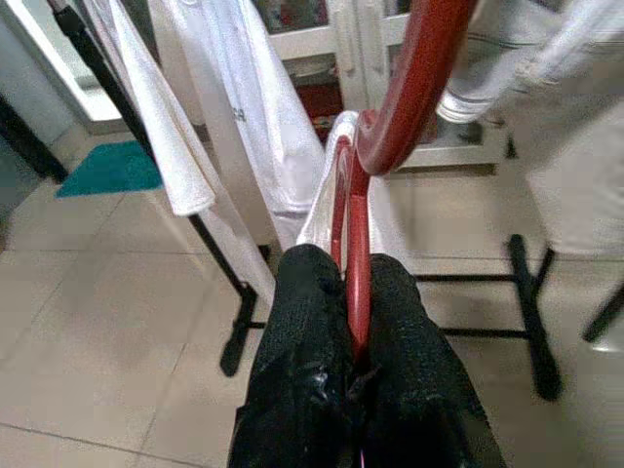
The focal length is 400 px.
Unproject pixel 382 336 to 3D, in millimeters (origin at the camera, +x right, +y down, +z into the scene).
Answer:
(12, 18, 66)

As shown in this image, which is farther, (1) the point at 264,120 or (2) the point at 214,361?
(2) the point at 214,361

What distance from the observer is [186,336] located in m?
0.939

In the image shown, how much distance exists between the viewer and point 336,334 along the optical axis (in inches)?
2.52

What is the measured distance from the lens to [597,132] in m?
0.416

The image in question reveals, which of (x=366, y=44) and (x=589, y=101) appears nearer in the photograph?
(x=589, y=101)

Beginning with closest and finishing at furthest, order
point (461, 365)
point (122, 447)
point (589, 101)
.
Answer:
point (461, 365), point (589, 101), point (122, 447)

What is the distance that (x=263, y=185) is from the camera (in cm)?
49.9

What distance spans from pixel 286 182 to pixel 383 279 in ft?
1.311

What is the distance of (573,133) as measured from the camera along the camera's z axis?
0.436 metres

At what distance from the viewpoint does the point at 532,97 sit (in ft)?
1.232

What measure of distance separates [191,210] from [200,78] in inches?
5.99

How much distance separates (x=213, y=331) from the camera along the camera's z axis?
93.3cm

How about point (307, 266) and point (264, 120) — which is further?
point (264, 120)

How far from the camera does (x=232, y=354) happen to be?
864mm

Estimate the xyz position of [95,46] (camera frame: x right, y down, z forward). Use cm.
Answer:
(-28.4, -24.3, 52.0)

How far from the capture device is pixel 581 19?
0.992 feet

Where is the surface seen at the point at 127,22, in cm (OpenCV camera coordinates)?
(-17.3, -19.6, 37.2)

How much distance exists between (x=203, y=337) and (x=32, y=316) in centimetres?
53.7

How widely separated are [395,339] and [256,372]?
0.023 meters

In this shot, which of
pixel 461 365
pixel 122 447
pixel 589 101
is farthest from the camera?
pixel 122 447

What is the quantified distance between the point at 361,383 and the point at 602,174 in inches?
19.21

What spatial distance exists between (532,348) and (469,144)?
0.511m
